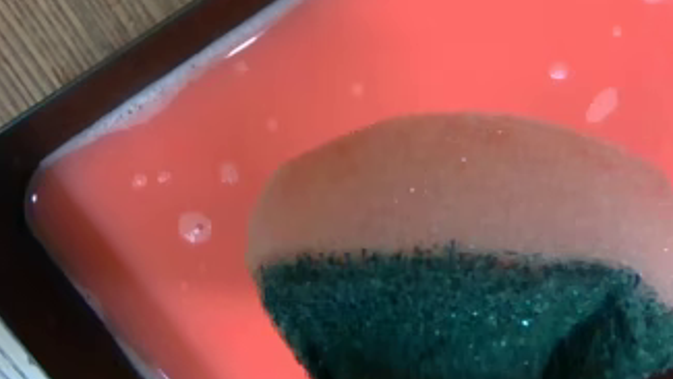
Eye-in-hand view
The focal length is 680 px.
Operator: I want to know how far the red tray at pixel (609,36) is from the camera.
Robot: Close to 22.0 cm.
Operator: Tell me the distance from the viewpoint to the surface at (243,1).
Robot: Depth: 21.0 cm.
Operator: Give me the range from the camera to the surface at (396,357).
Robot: That's 7.0 cm.
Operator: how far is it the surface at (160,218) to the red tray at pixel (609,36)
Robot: Somewhere around 16.5 cm.
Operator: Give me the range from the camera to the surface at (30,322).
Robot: Looks like 21.2 cm.
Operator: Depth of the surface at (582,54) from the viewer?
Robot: That's 22.2 cm.
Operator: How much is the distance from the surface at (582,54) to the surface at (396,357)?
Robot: Straight line: 18.2 cm.
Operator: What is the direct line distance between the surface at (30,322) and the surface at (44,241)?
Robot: My estimate is 3.4 cm.
